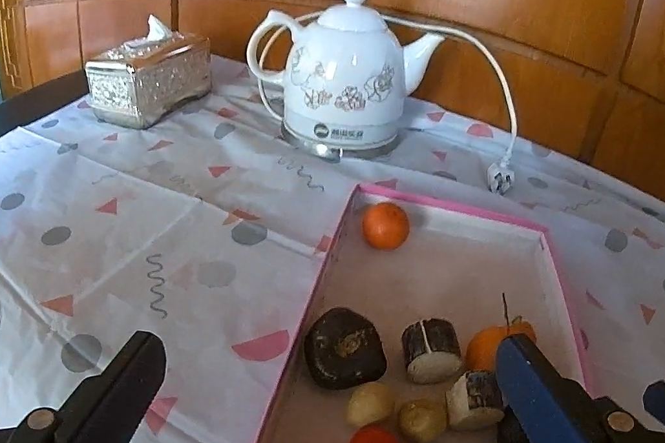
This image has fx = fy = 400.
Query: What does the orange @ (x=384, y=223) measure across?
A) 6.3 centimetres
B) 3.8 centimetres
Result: B) 3.8 centimetres
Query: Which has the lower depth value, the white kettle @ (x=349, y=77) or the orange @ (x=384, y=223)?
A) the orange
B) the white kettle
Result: A) the orange
